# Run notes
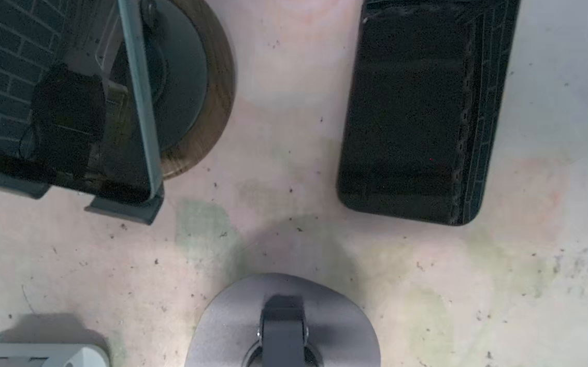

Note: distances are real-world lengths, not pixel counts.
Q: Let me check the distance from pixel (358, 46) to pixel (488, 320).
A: 147 mm
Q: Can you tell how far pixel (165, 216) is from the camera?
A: 174 mm
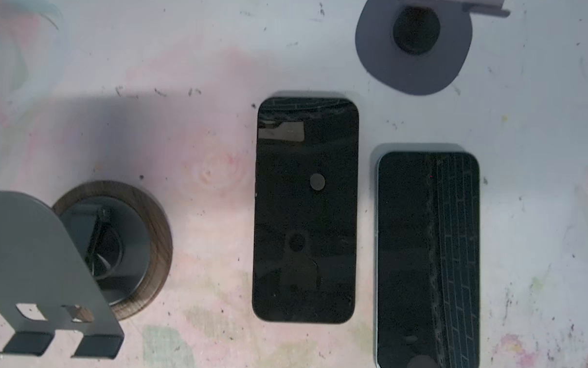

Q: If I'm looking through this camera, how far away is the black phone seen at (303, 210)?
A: 233 mm
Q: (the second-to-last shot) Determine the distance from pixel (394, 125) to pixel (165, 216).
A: 122 mm
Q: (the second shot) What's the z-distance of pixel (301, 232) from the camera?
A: 230 mm
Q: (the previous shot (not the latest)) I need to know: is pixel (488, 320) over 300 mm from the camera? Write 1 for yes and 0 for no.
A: 0
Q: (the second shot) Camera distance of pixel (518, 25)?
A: 267 mm
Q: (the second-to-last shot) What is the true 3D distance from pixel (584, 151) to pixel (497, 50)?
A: 67 mm
